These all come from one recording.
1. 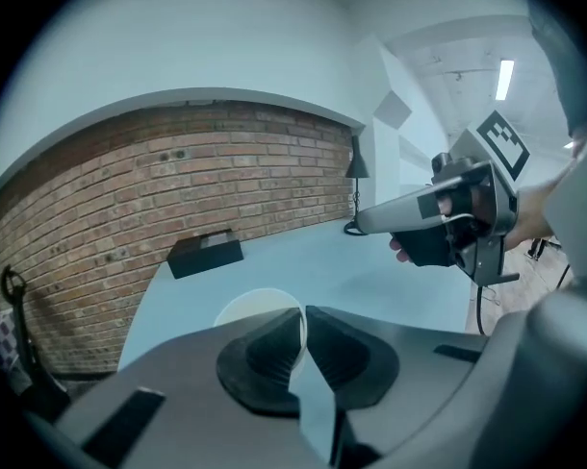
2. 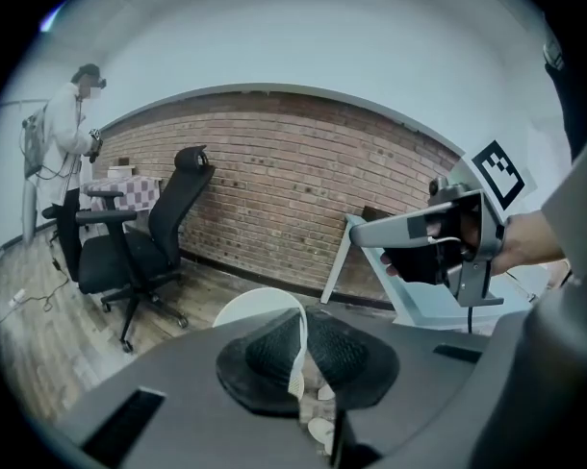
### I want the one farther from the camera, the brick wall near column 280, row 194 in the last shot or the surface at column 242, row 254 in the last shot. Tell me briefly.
The surface at column 242, row 254 in the last shot.

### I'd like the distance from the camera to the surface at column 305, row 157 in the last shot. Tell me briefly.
Depth: 844 mm.

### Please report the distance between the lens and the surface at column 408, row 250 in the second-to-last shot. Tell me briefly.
137 mm.

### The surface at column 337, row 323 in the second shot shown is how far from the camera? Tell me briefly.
Estimated at 77 mm.

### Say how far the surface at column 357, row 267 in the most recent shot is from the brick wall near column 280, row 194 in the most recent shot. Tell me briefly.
Around 786 mm.

